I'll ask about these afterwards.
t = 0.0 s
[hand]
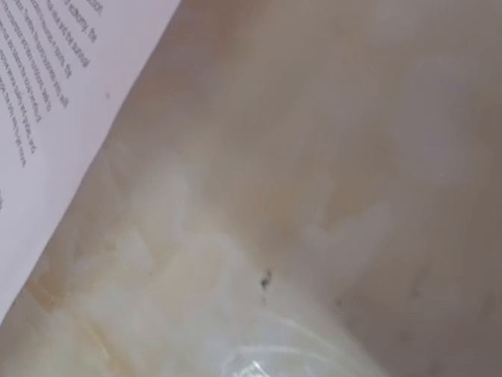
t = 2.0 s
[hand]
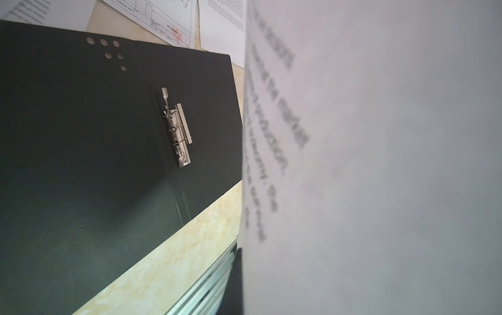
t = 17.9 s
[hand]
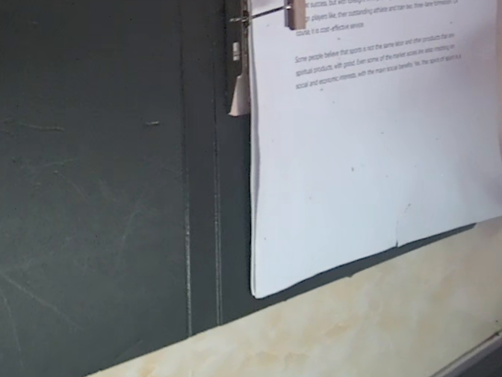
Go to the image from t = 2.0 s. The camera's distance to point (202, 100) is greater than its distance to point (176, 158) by 5.3 centimeters.
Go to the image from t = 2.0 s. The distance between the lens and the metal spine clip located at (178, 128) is 33.1 centimeters.
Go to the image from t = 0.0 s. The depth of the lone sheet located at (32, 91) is 16.1 centimeters.
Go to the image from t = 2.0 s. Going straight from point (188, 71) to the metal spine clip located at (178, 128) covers 11.1 centimeters.
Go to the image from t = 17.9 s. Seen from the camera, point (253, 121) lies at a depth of 27.3 centimeters.
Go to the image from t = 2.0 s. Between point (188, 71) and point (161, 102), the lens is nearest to point (161, 102).
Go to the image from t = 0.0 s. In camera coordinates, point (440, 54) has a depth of 12.2 centimeters.
